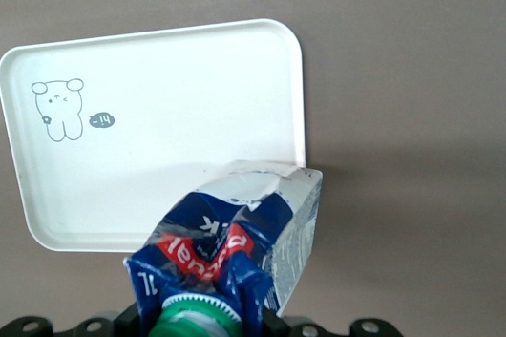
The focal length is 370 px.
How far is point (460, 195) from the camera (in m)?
0.335
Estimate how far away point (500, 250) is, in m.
0.339
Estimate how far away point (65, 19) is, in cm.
36.5
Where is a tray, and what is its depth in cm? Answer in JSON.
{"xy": [123, 122], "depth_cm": 37.6}
